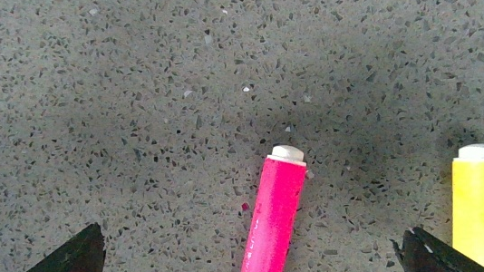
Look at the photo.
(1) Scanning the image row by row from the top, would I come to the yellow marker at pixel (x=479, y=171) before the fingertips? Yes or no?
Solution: Yes.
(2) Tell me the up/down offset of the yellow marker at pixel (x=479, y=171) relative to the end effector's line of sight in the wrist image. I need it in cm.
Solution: 0.5 centimetres up.
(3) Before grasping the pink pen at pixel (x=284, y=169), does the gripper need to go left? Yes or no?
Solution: No.
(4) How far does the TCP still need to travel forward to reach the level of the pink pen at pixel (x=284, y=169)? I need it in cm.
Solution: 3.5 centimetres.
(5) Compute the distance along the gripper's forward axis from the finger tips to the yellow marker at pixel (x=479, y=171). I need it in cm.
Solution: 2.6 centimetres.
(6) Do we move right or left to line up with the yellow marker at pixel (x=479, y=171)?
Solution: Right.
